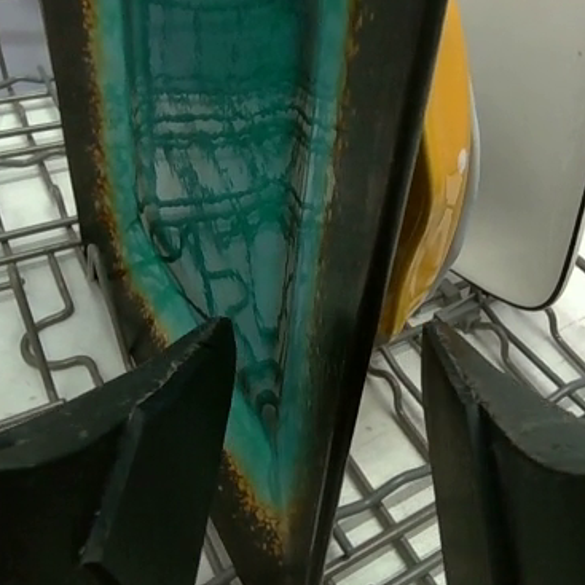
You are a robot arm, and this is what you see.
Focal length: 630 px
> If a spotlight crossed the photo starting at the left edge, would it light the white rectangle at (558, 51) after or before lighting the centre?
after
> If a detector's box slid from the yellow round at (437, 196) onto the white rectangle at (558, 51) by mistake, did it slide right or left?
right
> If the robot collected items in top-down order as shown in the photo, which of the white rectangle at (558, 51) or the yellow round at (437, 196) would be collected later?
the yellow round
